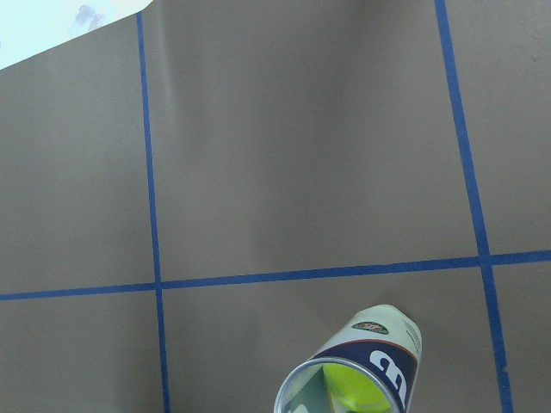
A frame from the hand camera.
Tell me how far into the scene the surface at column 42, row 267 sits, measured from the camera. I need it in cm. It's 64.6 centimetres away.
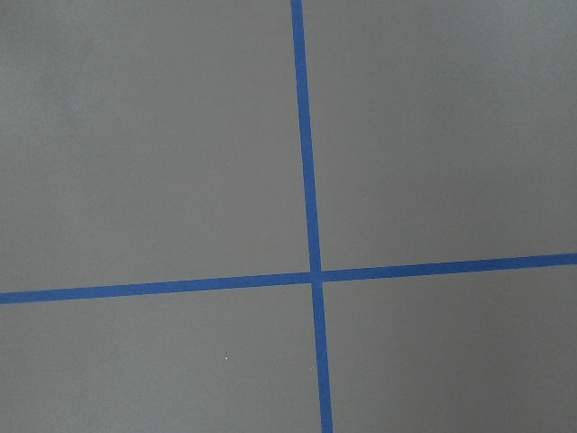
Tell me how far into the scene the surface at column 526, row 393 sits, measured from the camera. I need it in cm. It's 37.6 centimetres away.
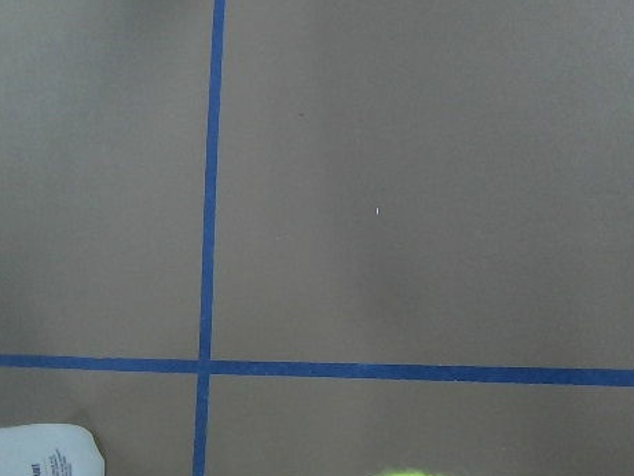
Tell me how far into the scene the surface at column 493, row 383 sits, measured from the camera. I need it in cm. It's 39.4 centimetres away.
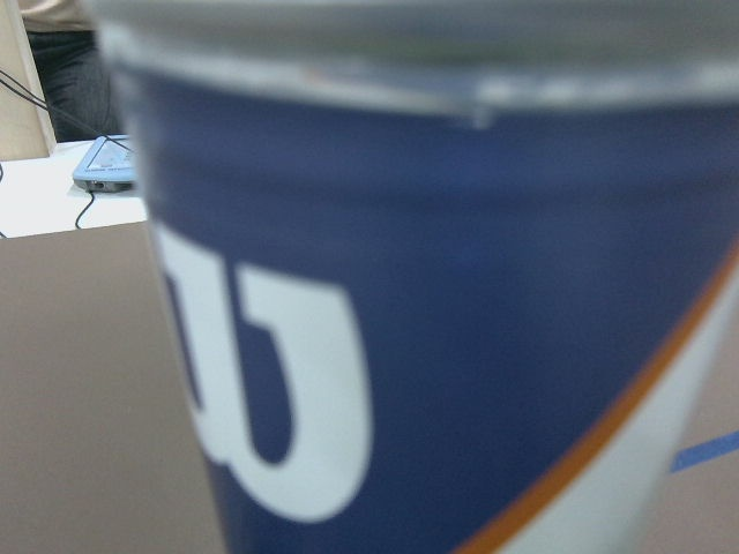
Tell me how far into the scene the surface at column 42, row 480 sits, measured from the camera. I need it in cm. It's 27.0 centimetres away.
